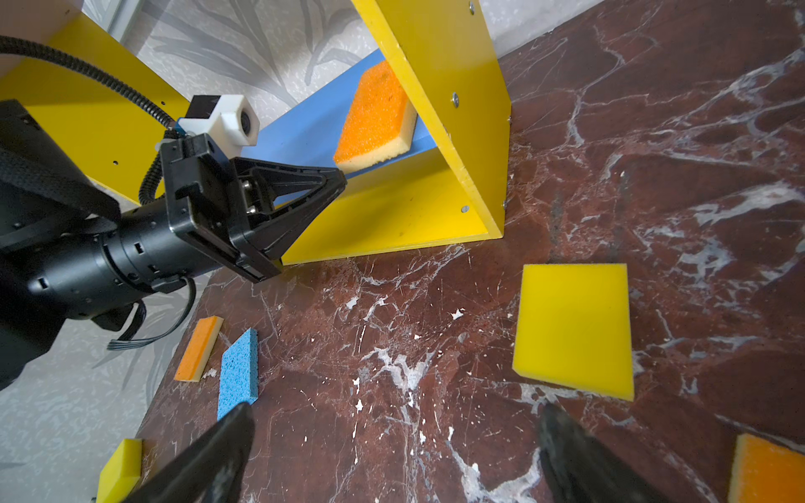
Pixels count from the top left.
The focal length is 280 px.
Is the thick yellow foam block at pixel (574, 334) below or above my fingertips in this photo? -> above
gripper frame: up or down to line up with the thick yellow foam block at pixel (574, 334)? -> down
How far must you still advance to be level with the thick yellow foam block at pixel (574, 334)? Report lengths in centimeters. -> 9.5 centimeters
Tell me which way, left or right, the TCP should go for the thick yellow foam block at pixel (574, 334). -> right
